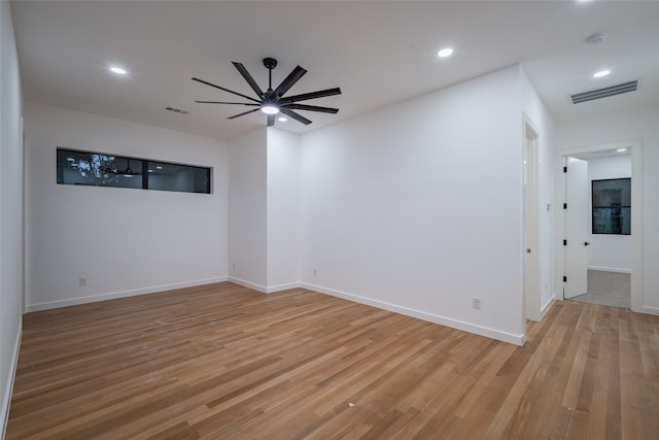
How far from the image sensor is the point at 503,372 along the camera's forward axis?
8.57 feet

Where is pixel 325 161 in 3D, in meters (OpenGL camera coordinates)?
(-0.07, 1.08, -5.42)

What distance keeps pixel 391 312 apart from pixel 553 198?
3.35 m

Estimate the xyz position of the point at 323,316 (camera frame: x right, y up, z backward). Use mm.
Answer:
(-79, -1343, -4105)

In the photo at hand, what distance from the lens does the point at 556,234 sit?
500 cm

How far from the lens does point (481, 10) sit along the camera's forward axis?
7.80 ft

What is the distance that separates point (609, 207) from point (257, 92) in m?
8.86

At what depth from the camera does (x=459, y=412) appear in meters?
2.08

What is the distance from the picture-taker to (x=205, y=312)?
14.1 ft

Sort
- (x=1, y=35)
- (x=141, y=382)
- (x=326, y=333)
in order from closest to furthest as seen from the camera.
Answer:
1. (x=1, y=35)
2. (x=141, y=382)
3. (x=326, y=333)

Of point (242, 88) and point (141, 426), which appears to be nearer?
point (141, 426)

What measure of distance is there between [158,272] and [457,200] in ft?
17.3

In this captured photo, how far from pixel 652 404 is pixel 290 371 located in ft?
9.02

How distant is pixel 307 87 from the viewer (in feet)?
12.3

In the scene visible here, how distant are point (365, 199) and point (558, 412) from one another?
3.31 m

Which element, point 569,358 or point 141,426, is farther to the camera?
point 569,358

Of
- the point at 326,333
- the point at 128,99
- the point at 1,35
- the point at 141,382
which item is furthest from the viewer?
the point at 128,99

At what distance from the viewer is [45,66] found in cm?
329

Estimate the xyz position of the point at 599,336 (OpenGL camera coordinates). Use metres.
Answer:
(3.11, -1.34, -3.41)

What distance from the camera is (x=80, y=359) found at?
9.45 feet

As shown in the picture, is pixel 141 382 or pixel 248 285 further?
pixel 248 285

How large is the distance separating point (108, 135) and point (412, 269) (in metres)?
5.38

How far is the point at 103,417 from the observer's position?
2.02m
